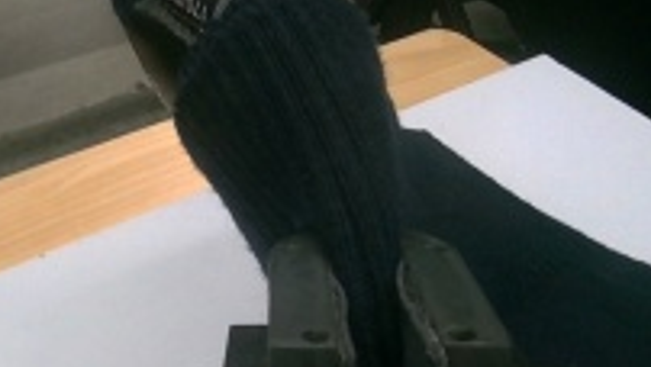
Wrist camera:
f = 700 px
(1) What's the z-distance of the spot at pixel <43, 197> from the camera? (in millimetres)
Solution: 422 millimetres
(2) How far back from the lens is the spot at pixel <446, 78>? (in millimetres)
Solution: 557 millimetres
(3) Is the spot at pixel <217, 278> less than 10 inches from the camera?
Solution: nope
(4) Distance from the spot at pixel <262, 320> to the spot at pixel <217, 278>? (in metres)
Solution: 0.04 metres
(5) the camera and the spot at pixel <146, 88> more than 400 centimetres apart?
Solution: nope
